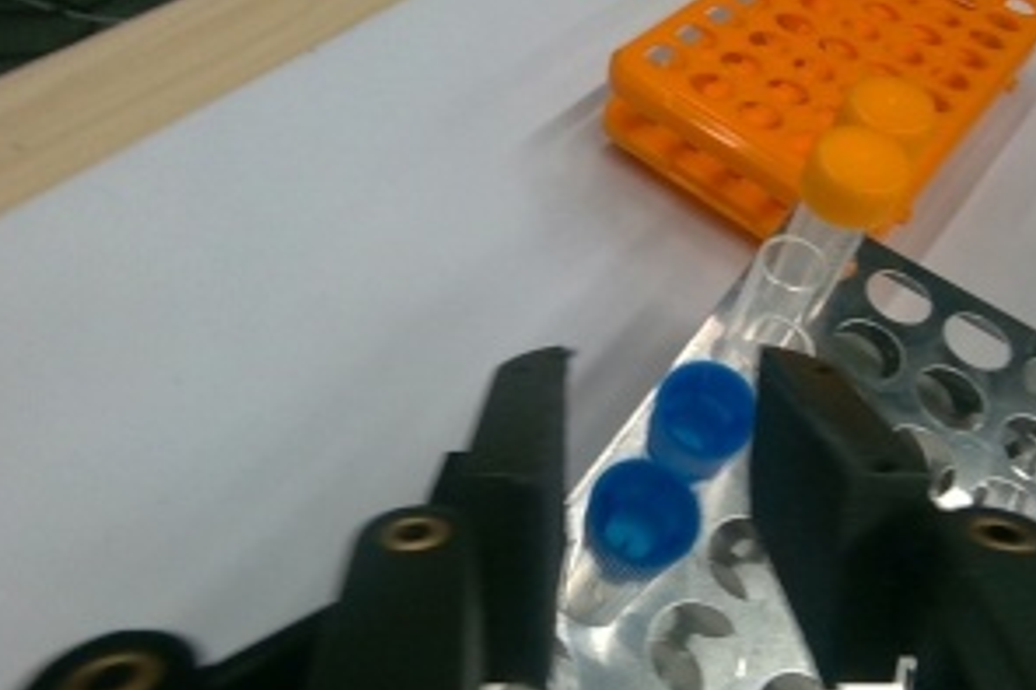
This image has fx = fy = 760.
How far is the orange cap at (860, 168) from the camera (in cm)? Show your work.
True span ≈ 2.1 cm
Opposite edges: (833, 223), (877, 135)
Span in pixels = sqrt((877 - 833)^2 + (223 - 135)^2) = 98 px
Depth = focal length * true span / span in pixels = 760 * 2.1 / 98 = 16.3 cm
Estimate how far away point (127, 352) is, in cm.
24.9
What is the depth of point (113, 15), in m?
1.353
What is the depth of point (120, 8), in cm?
136.8
